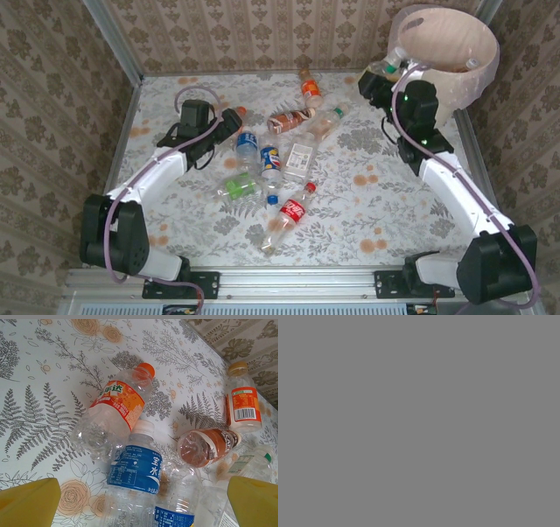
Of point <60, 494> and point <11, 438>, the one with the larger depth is point <11, 438>.
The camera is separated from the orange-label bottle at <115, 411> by 18.0 centimeters.
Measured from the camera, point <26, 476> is 17.9 centimeters away.
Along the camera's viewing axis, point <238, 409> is 34.5 centimeters out.
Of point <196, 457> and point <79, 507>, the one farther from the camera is point <196, 457>.
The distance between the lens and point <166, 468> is 24.4 centimeters.
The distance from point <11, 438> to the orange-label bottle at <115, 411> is 11.3 centimeters.
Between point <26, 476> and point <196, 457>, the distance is 21.7 centimeters.
